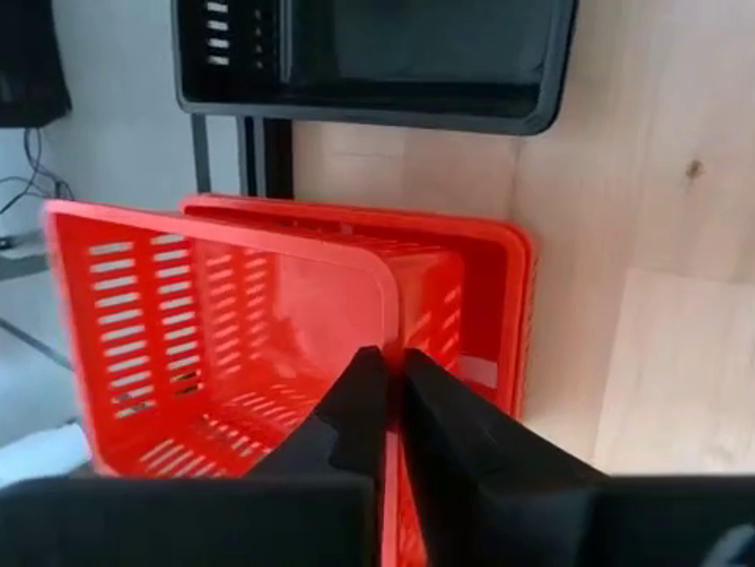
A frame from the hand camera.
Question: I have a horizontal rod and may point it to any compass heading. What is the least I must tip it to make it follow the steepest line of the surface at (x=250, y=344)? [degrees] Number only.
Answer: 33

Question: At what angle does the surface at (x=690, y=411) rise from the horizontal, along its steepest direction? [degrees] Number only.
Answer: 0

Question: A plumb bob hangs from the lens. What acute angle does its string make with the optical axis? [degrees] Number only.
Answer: 37

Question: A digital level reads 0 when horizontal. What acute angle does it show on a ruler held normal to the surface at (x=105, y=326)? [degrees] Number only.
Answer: 3

